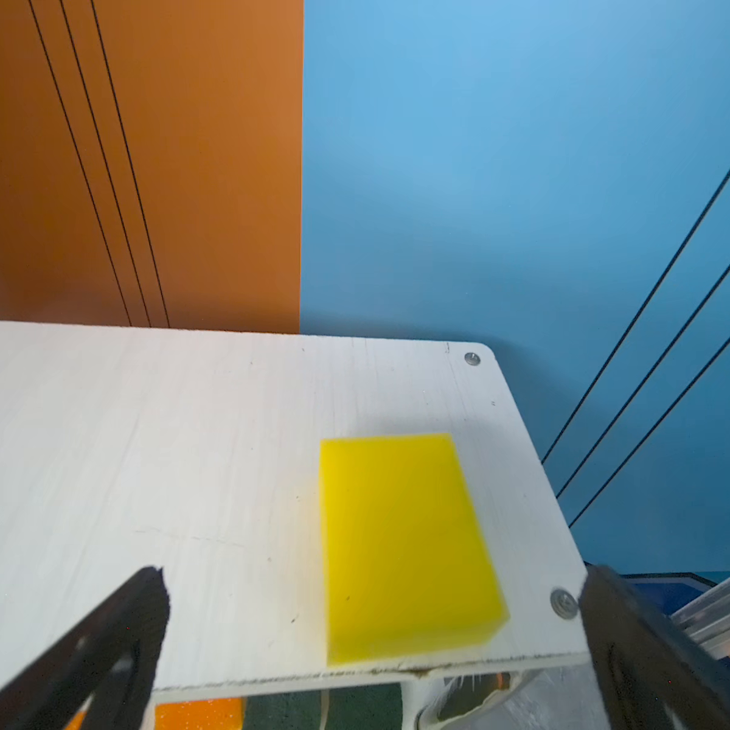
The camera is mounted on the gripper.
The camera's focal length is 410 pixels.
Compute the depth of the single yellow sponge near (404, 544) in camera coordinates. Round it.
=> About 17cm
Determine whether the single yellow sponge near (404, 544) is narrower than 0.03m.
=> Nope
